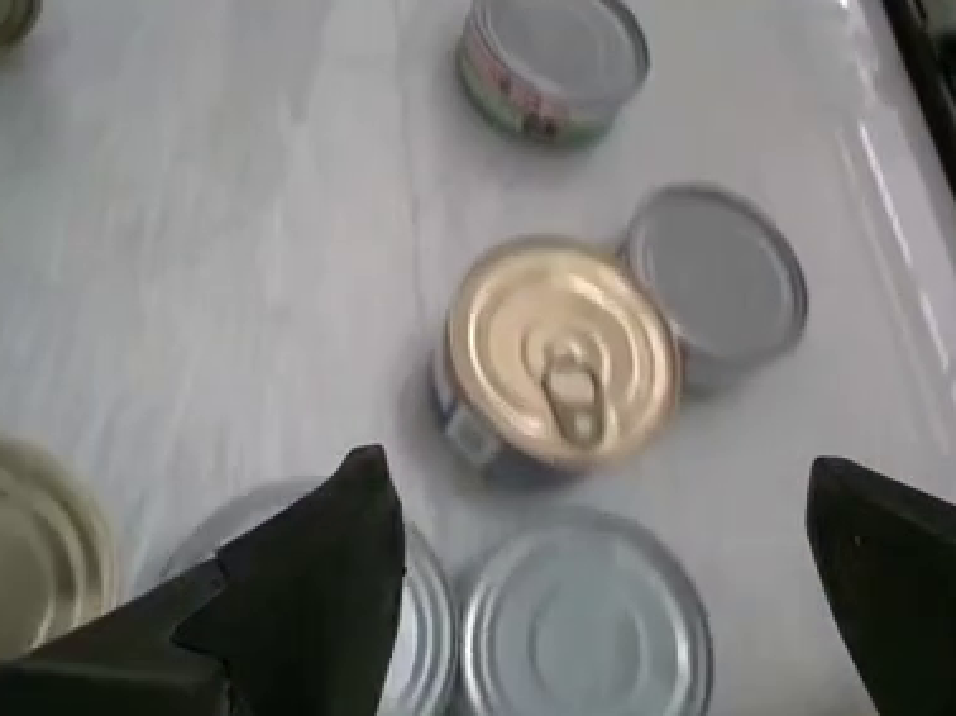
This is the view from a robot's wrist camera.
Distance, please: fingertips to the gold pull-tab tin at <560, 363>. No need to be exact. Write numbers in words.
one hundred seventy millimetres
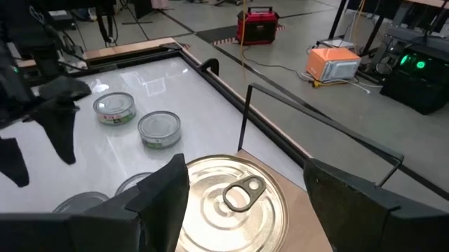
Distance, please: fingertips to the gold lid at <235, 201>. No need to be exact. Write numbers in words.
fifty-one millimetres
